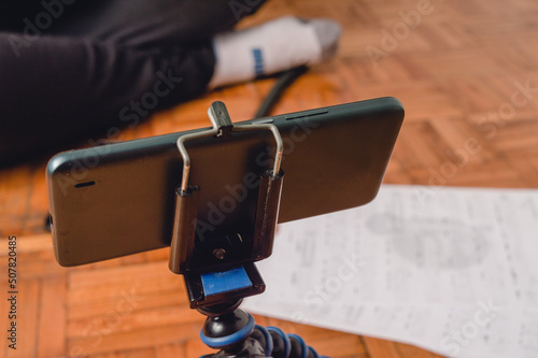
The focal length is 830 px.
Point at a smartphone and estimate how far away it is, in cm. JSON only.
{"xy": [222, 172], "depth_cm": 34.2}
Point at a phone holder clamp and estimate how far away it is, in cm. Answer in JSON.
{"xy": [221, 259], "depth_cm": 36.0}
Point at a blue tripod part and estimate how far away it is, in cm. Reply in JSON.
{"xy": [225, 281], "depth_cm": 35.8}
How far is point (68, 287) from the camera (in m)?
0.478
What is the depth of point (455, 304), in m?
0.465
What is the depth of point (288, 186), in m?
0.364
